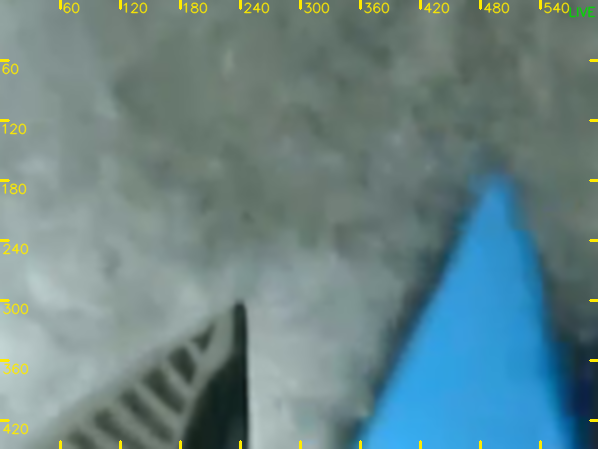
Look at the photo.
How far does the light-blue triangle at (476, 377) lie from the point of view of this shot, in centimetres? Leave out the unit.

12.8

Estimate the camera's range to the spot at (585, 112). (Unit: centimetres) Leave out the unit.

11.9

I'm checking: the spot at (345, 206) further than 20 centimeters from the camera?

nope

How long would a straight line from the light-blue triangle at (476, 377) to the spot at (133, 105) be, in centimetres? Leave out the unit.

5.2

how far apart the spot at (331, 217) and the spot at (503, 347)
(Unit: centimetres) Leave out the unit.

2.6

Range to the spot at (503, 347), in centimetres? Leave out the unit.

12.6

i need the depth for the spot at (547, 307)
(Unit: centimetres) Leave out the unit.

12.9

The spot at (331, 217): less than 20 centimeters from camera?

yep

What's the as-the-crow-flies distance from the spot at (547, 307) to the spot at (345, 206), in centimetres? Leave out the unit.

2.8

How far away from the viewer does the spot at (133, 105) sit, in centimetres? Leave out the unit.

12.4

